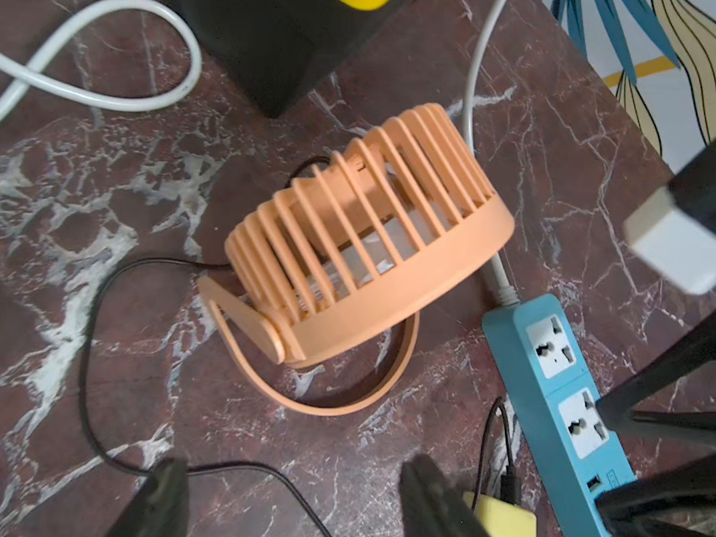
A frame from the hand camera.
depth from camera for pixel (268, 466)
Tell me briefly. Somewhere near 26.2 cm.
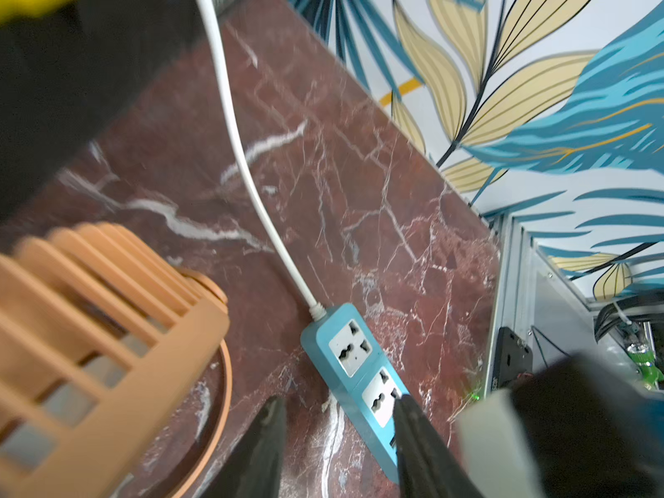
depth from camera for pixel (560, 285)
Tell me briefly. Somewhere near 53.7 cm.
